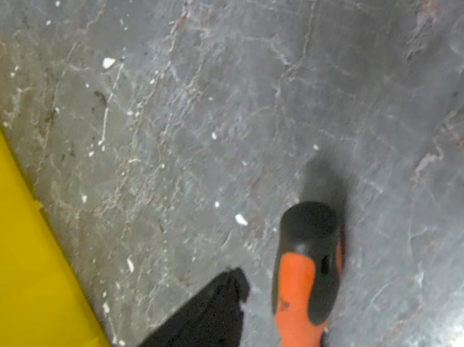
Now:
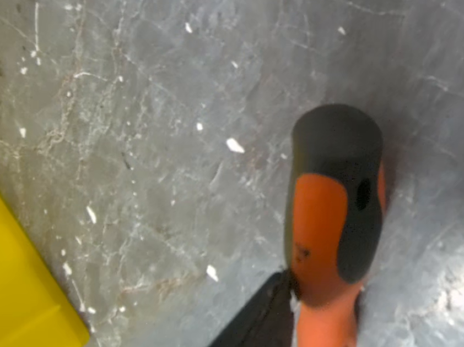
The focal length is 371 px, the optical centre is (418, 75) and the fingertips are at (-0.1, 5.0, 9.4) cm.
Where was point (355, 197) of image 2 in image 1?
[320, 267]
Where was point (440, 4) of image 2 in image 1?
[377, 137]
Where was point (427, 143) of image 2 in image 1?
[370, 227]
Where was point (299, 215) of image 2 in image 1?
[282, 279]
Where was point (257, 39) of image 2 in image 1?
[260, 147]
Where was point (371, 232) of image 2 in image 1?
[332, 289]
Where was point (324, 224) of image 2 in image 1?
[299, 285]
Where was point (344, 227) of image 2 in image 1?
[312, 287]
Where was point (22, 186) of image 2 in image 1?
[78, 240]
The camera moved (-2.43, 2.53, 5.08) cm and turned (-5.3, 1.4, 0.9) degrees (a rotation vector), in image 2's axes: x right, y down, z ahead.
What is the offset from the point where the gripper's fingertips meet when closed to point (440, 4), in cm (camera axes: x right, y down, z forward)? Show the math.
In image 1: (377, 137)
Lens distortion: small, but non-square pixels can throw off triangulation
Depth by eye ≈ 9.1 cm
Right of the camera = (x − centre x) × depth ÷ focal length = (440 − 418) × 9.1 ÷ 371 = 0.5 cm
Down from the camera = (y − centre y) × depth ÷ focal length = (4 − 75) × 9.1 ÷ 371 = -1.7 cm
Offset = (right, down, depth) − fingertips = (0.5, -1.7, 9.1) − (-0.1, 5.0, 9.4) = (0.6, -6.7, -0.3) cm
Is that point where the fingertips would close? no
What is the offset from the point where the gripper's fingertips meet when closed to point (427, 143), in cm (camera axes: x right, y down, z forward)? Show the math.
In image 1: (370, 227)
Lens distortion: small
Corrected for the turn = (370, 227) rotated by (5.3, -1.4, -0.9) degrees = (365, 189)
Shift in x = 365 − 427 = -62 px
Pixels from centre = 365 − 418 = -53 px
Depth = (focal length × move right − pixels from centre × move ahead) ÷ shift = (371 × (-2.43) − (-53) × 5.08) ÷ (-62) = (-901.53 − (-269.24)) ÷ (-62) = -632.29 ÷ (-62) = 10.2 cm
Right of the camera ≈ 0.2 cm
Down from the camera ≈ 1.7 cm
Offset = (right, down, depth) − fingertips = (0.2, 1.7, 10.2) − (-0.1, 5.0, 9.4) = (0.3, -3.3, 0.8) cm
Is that point where the fingertips would close? no
